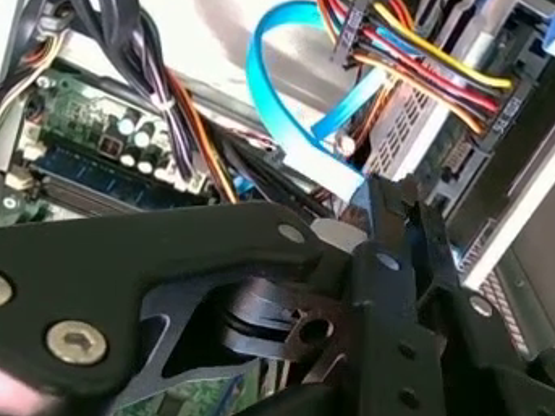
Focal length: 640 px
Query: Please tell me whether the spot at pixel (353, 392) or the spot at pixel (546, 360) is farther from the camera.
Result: the spot at pixel (546, 360)
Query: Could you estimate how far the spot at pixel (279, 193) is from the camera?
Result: 292 mm
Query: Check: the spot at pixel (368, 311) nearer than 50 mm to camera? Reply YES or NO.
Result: NO
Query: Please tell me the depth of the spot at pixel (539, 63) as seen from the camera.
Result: 180 mm
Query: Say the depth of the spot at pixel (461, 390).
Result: 101 mm
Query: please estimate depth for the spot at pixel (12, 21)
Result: 175 mm
